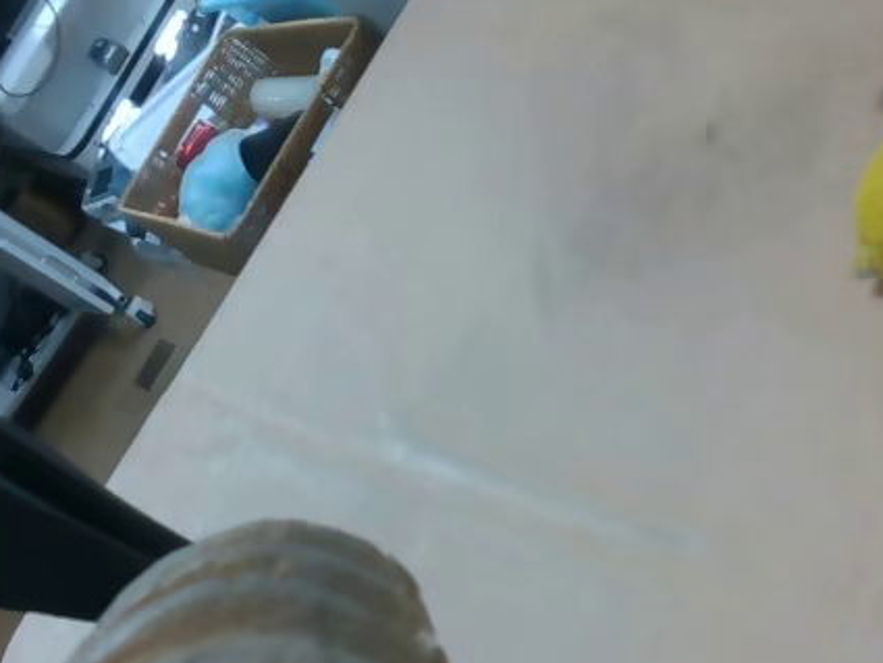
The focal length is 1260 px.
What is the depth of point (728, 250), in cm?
47.9
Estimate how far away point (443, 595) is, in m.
0.50
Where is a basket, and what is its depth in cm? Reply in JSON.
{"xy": [262, 50], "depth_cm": 138.3}
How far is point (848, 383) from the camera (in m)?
0.41
